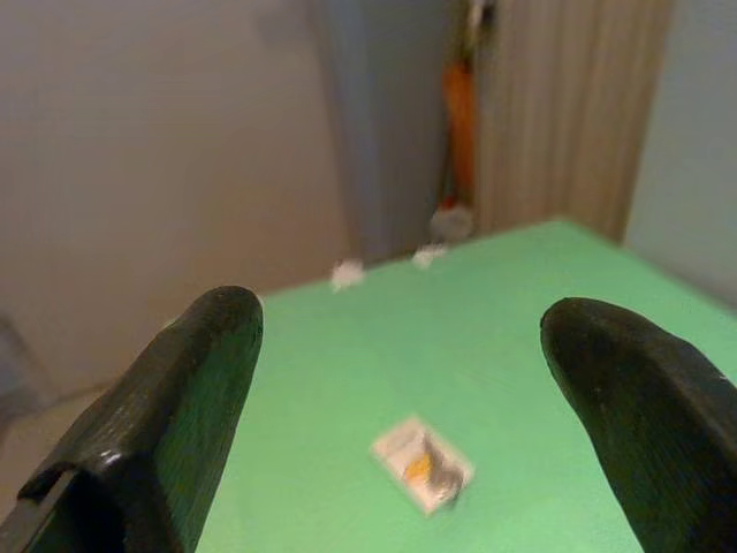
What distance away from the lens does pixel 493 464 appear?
0.369m

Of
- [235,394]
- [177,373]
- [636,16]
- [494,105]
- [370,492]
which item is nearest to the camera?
[177,373]

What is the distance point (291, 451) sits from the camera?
40.7 cm

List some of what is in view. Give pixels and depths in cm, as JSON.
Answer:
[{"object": "card", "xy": [420, 466], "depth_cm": 37.5}]

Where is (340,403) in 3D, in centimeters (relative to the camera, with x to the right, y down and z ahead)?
(-3.1, 12.2, 44.8)

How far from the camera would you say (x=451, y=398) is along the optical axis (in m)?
0.435

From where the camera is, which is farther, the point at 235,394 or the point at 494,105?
the point at 494,105

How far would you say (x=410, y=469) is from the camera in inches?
14.75

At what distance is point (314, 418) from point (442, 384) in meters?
0.126

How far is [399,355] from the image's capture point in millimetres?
497

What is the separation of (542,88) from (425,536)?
768 mm

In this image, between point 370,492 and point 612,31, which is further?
point 612,31

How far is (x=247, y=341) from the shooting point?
0.093 meters

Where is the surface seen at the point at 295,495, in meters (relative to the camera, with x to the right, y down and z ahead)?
(-0.061, 0.174, 0.369)

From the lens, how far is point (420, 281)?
2.038 ft

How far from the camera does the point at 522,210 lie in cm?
96.1

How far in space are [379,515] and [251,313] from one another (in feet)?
0.997

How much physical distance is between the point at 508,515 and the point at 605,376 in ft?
0.991
